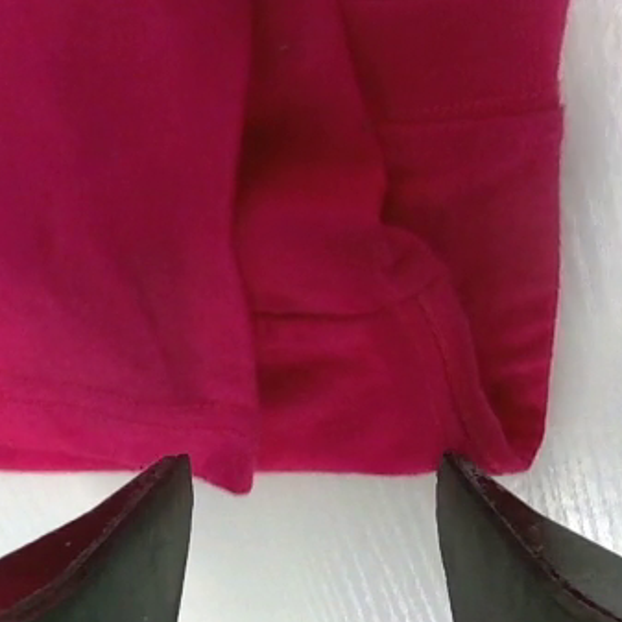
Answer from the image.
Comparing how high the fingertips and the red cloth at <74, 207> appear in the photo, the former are lower.
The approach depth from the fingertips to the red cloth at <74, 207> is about 4.3 centimeters.
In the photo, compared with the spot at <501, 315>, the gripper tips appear lower.
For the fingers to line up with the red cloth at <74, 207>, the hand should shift 4.9 centimeters to the left.
